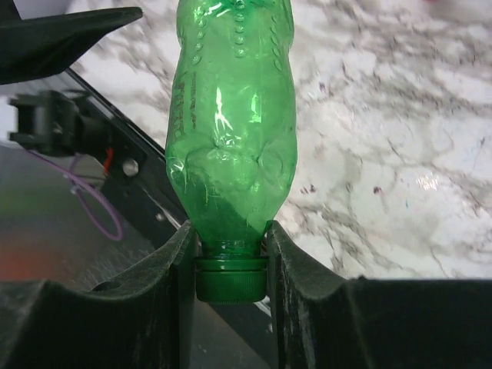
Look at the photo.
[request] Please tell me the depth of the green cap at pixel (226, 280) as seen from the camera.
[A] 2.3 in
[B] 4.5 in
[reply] [B] 4.5 in
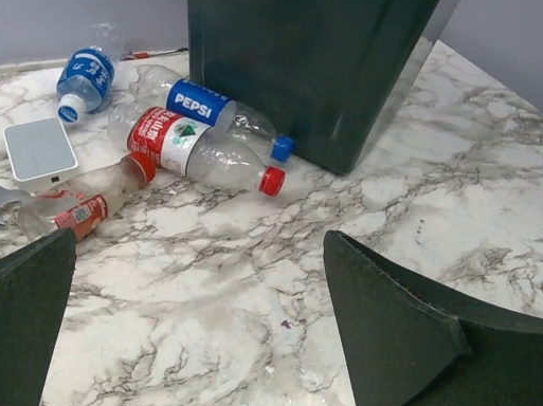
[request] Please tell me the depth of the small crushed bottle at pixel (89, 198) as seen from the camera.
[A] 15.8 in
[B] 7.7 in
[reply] [A] 15.8 in
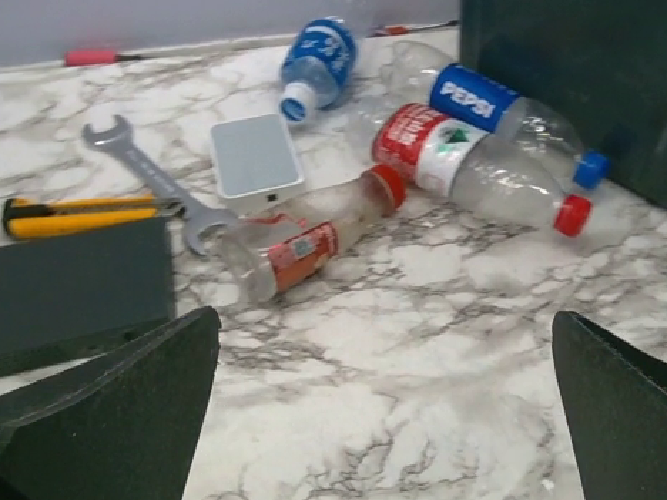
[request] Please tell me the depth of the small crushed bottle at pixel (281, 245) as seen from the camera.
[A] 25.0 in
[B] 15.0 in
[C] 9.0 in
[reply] [B] 15.0 in
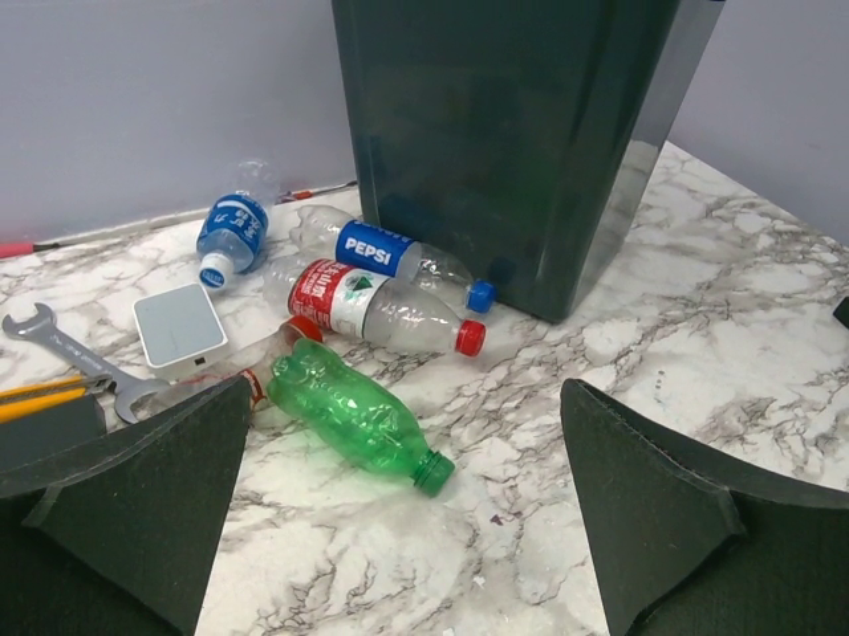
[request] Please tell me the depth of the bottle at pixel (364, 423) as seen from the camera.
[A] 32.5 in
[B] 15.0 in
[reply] [B] 15.0 in
